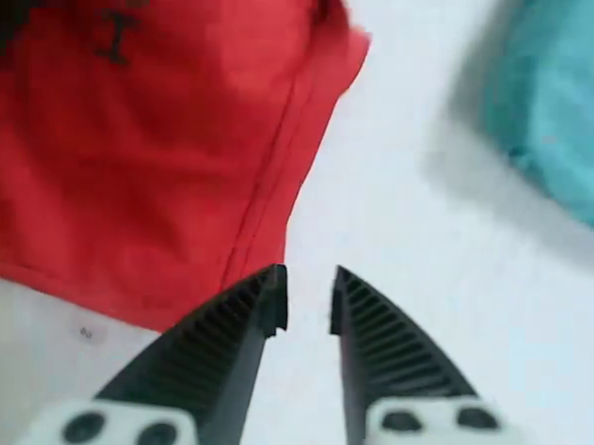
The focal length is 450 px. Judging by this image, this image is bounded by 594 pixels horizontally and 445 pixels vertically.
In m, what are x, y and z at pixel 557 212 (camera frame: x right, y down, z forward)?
(0.118, -0.005, 0.201)

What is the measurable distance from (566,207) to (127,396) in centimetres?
17.3

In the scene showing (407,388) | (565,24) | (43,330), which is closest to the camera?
(407,388)

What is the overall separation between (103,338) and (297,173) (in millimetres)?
109

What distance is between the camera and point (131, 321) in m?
0.194

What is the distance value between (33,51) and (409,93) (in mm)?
149

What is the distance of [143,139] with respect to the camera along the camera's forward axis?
0.174 meters

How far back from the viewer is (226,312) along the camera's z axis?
11.0 cm

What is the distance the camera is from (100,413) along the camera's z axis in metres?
0.075

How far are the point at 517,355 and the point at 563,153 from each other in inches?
3.85

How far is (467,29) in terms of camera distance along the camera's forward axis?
0.187 meters

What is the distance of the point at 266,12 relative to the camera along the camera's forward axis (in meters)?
0.158

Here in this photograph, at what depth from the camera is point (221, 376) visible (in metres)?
0.089

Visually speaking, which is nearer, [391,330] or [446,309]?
[391,330]

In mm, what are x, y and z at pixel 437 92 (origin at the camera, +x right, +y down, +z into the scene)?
(60, -56, 191)

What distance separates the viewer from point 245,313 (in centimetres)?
11.1

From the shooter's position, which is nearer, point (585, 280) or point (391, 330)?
point (391, 330)

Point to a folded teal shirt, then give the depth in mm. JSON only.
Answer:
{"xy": [570, 105], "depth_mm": 165}

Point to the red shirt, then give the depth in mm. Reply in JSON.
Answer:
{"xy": [132, 146], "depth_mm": 174}
